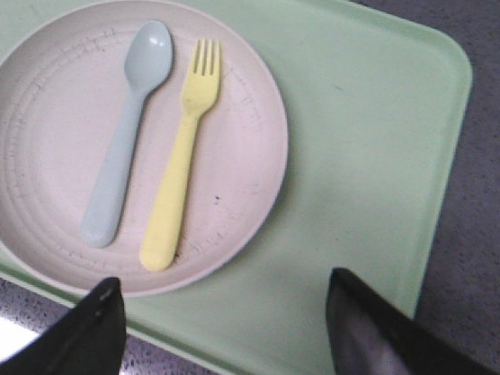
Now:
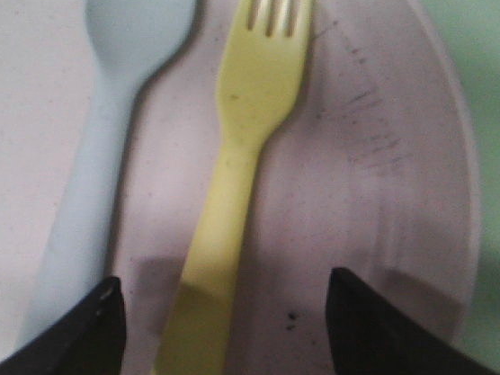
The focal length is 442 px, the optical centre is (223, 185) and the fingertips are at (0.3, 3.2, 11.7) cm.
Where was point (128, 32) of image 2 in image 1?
[142, 73]
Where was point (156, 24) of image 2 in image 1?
[154, 70]
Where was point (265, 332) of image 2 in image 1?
[204, 205]
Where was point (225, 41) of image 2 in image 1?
[184, 78]
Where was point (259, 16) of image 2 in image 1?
[198, 67]
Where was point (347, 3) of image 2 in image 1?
[235, 61]
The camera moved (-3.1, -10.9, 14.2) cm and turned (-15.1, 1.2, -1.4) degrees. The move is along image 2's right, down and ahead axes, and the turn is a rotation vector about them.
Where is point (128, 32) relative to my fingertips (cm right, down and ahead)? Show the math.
In image 1: (142, 73)
Lens distortion: small
Without the rotation = (142, 73) rotated by (15.1, -1.2, 1.4) degrees = (127, -66)
Shift in y = -66 - 32 = -98 px
Pixels from centre = -66 - 185 = -251 px
Depth = (focal length * move down - pixels from centre * move ahead) / shift = (442 * (-10.9) - (-251) * 14.2) / (-98) = (-4817.8 - (-3564.2)) / (-98) = -1253.6 / (-98) = 12.8 cm
Right of the camera = (x - centre x) * depth / focal length = (128 - 223) * 12.8 / 442 = -2.8 cm
Down from the camera = (y - centre y) * depth / focal length = (32 - 185) * 12.8 / 442 = -4.4 cm
Offset = (right, down, depth) - fingertips = (-2.8, -4.4, 12.8) - (0.3, 3.2, 11.7) = (-3.1, -7.6, 1.1) cm
Is that point where the fingertips would close? no
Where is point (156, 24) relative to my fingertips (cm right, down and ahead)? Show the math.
In image 1: (154, 70)
Lens distortion: small
Without the rotation = (154, 70) rotated by (15.1, -1.2, 1.4) degrees = (141, -70)
Shift in y = -70 - 24 = -94 px
Pixels from centre = -70 - 185 = -255 px
Depth = (focal length * move down - pixels from centre * move ahead) / shift = (442 * (-10.9) - (-255) * 14.2) / (-94) = (-4817.8 - (-3621)) / (-94) = -1196.8 / (-94) = 12.7 cm
Right of the camera = (x - centre x) * depth / focal length = (156 - 223) * 12.7 / 442 = -1.9 cm
Down from the camera = (y - centre y) * depth / focal length = (24 - 185) * 12.7 / 442 = -4.6 cm
Offset = (right, down, depth) - fingertips = (-1.9, -4.6, 12.7) - (0.3, 3.2, 11.7) = (-2.2, -7.8, 1.0) cm
Is that point where the fingertips would close? no
